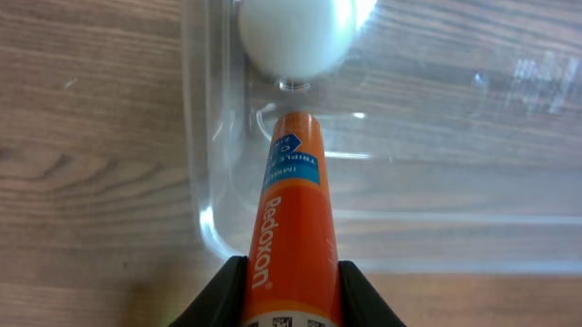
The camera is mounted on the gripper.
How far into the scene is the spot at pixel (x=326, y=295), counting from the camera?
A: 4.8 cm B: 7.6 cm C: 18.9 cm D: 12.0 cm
B
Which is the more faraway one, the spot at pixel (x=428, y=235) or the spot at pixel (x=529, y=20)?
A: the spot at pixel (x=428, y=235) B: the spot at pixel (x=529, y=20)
A
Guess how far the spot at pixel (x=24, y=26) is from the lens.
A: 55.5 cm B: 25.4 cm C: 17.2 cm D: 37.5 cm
C
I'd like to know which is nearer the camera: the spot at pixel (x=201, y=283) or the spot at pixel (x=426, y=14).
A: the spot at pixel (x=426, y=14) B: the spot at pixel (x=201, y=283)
A
